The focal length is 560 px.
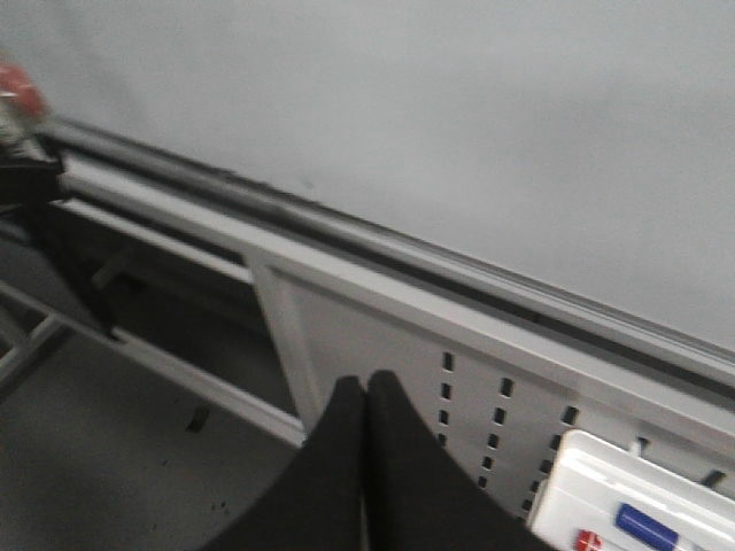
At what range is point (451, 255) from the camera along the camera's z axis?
28.3 cm

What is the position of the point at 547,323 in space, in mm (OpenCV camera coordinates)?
(89, 30, 285)

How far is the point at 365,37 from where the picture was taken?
0.216 meters

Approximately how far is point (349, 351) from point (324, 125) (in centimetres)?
21.8

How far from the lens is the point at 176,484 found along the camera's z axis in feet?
3.575

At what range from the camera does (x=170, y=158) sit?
1.147ft

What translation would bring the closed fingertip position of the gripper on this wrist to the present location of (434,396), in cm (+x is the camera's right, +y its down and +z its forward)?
(4.6, 6.7, 30.2)

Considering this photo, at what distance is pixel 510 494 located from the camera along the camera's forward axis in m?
0.472

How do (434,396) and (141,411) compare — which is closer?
(434,396)

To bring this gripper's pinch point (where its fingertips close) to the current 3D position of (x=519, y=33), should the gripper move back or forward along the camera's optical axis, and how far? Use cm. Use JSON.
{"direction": "forward", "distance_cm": 6.9}

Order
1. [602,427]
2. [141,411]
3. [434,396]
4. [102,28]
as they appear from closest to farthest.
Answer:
[102,28]
[602,427]
[434,396]
[141,411]

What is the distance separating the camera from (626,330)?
0.254 m

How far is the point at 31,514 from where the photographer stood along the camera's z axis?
3.468ft

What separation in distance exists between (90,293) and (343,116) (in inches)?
21.04

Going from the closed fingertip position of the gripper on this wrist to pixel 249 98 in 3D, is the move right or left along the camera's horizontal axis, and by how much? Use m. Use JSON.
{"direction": "left", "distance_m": 0.060}

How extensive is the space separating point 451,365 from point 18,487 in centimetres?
109.2

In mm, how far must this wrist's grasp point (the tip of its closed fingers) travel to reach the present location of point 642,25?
138

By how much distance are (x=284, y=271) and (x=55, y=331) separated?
3.596 feet

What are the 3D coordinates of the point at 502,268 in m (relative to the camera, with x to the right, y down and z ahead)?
(0.063, 0.002, 0.271)

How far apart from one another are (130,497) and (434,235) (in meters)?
1.041

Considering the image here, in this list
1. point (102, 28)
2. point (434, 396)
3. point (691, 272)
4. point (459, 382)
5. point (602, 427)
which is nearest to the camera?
point (691, 272)

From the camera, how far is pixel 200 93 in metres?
0.289

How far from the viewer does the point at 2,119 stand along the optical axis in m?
0.263

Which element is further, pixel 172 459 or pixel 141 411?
pixel 141 411

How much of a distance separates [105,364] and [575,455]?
1.184 m

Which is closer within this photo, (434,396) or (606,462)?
(606,462)

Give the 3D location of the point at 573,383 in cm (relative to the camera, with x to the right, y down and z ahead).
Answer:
(10.9, 6.5, 30.6)
